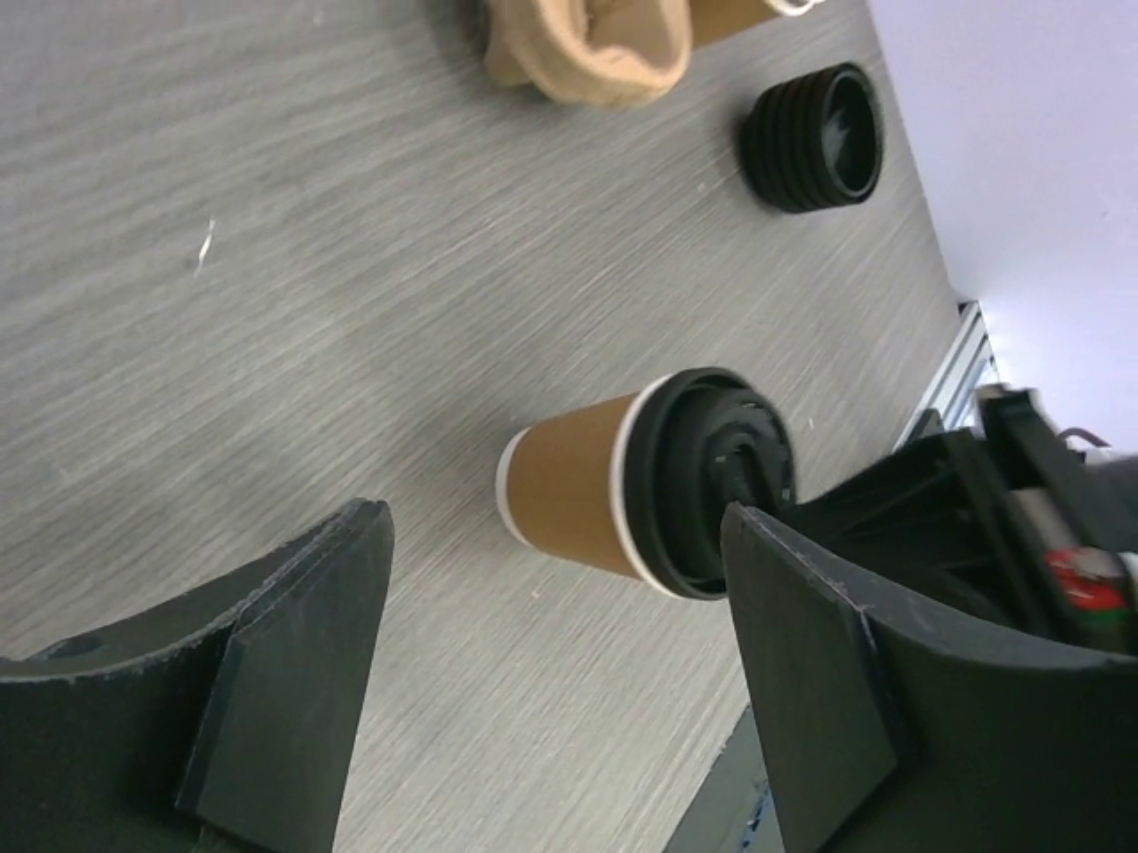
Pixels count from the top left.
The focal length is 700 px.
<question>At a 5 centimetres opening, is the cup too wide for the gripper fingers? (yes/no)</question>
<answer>Yes</answer>
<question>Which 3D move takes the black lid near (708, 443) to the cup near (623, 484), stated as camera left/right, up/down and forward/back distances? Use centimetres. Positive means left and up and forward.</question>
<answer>(3.0, -1.5, 0.4)</answer>
